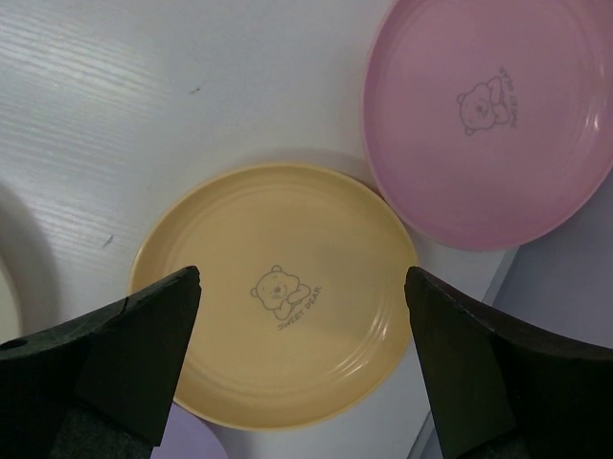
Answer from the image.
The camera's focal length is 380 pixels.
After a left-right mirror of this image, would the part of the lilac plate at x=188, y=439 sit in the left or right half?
right
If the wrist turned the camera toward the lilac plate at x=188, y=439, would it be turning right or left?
left
